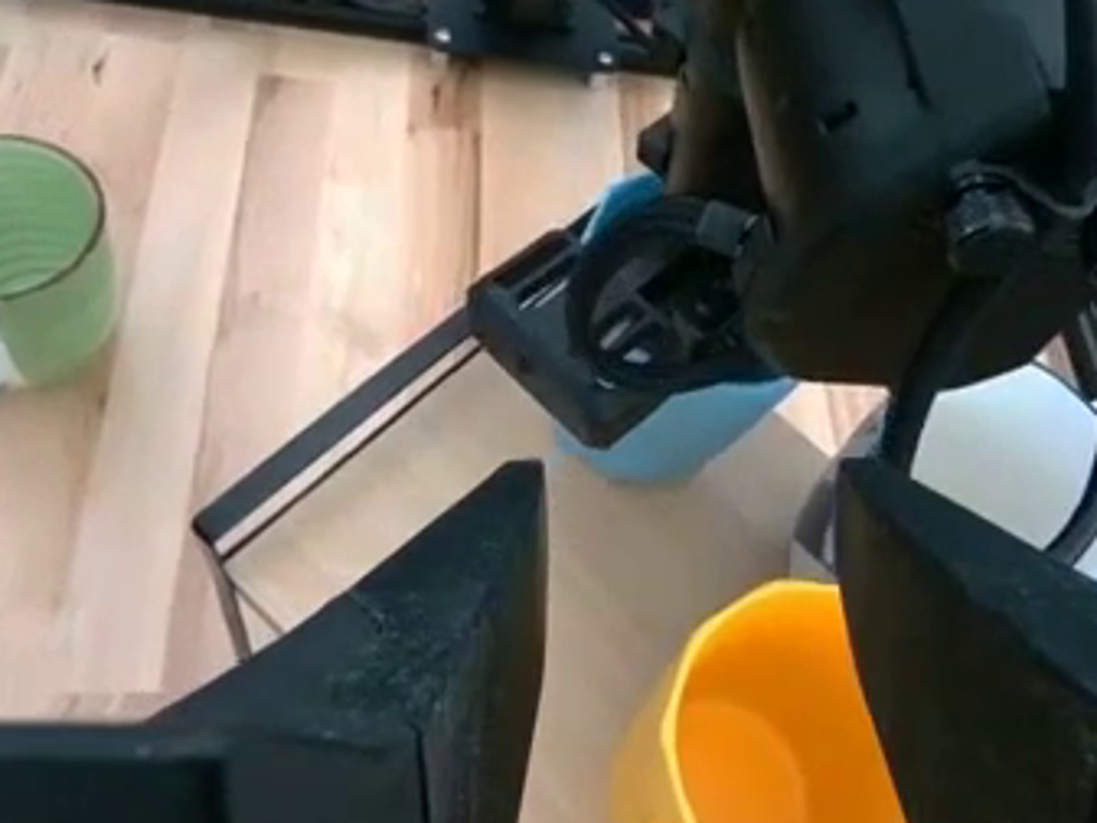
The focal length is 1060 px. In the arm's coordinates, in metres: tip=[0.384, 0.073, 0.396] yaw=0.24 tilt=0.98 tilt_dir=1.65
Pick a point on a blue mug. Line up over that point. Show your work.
Blue mug: at (700, 422)
Spot straight below the gripper: below the picture
Gap right in the picture ≈ 0.068 m
Gap up in the picture ≈ 0.122 m
Picture right, in the arm's axes = (cos(yaw), sin(yaw)) = (cos(0.24), sin(0.24)) = (0.971, 0.238)
Picture up, in the arm's axes = (-sin(yaw), cos(yaw)) = (-0.238, 0.971)
Move = gap right · picture right + gap up · picture up = 0.068 · (0.971, 0.238) + 0.122 · (-0.238, 0.971) = (0.037, 0.135) m
Goal = tip + move = (0.384, 0.073) + (0.037, 0.135) = (0.421, 0.208) m
Distance to move = √(0.037² + 0.135²) = 0.140 m
Lined up before moving (within 0.02 m)? 0.140 ≥ 0.02, so no
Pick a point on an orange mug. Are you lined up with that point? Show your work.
Orange mug: at (752, 785)
Spot straight below the gripper: below the picture
Gap right in the picture ≈ 0.101 m
Gap up in the picture ≈ 0.024 m
Picture right, in the arm's axes = (cos(yaw), sin(yaw)) = (cos(0.24), sin(0.24)) = (0.971, 0.238)
Picture up, in the arm's axes = (-sin(yaw), cos(yaw)) = (-0.238, 0.971)
Move = gap right · picture right + gap up · picture up = 0.101 · (0.971, 0.238) + 0.024 · (-0.238, 0.971) = (0.092, 0.047) m
Goal = tip + move = (0.384, 0.073) + (0.092, 0.047) = (0.476, 0.120) m
Distance to move = √(0.092² + 0.047²) = 0.103 m
Lined up (within 0.02 m)? 0.103 ≥ 0.02, so no
